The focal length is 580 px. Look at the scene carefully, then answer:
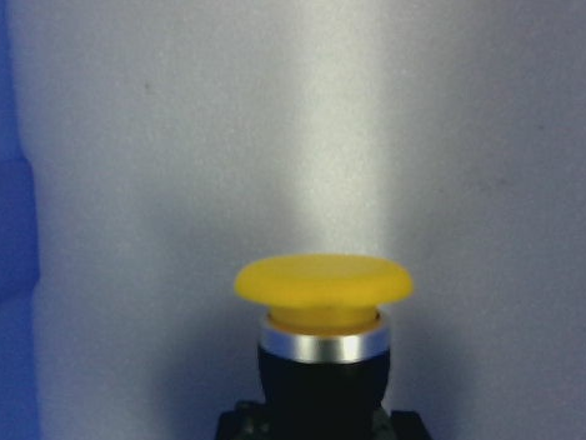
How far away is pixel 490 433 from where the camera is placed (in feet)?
0.59

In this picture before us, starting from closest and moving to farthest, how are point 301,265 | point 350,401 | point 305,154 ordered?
point 350,401, point 301,265, point 305,154

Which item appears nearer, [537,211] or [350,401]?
[350,401]

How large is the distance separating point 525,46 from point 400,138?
0.137 feet

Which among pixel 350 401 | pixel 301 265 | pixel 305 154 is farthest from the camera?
pixel 305 154

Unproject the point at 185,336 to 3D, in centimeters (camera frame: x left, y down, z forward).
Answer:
(3.3, 3.6, 17.7)

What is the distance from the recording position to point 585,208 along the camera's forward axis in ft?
0.56

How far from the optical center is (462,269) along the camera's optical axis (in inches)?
6.80

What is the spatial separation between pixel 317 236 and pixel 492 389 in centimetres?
7.1

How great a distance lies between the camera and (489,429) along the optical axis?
7.05 inches

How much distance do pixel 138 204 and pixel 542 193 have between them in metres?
0.12

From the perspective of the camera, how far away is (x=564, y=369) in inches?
6.97

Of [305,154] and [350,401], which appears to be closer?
[350,401]

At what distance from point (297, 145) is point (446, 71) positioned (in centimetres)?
4.6

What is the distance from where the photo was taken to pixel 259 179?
170 mm

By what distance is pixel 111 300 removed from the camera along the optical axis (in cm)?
17.6

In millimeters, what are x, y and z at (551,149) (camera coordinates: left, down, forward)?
(-73, -20, 168)

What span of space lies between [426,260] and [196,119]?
0.08 m

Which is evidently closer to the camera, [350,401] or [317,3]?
[350,401]

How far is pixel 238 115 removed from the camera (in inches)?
6.62

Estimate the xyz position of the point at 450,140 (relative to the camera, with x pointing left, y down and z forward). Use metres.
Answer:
(-0.045, -0.023, 0.168)

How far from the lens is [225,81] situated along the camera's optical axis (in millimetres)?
167

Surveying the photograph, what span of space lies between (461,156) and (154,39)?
94mm
